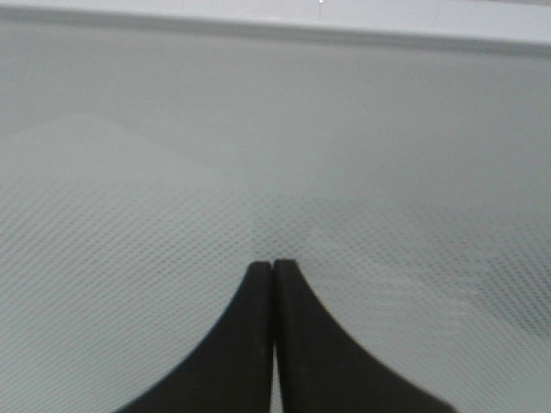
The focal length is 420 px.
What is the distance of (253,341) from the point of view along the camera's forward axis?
7.9cm

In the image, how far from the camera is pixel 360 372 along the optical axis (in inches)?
2.65

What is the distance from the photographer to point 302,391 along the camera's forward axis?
0.204 ft

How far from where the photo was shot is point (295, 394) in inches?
2.46

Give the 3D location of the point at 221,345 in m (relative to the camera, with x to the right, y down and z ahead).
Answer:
(-0.010, 0.029, 0.078)

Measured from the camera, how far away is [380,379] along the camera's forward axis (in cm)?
6.5

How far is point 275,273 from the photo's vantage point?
0.108 metres

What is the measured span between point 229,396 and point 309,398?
12 millimetres

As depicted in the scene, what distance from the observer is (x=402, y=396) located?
0.060 meters

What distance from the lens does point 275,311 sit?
0.095 m

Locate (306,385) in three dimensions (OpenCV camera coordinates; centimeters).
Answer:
(0.5, 2.9, 6.4)

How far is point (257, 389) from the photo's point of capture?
0.064 meters

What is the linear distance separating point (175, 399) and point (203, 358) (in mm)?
13

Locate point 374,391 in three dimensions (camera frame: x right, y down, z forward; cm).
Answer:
(1.4, 2.9, 6.1)
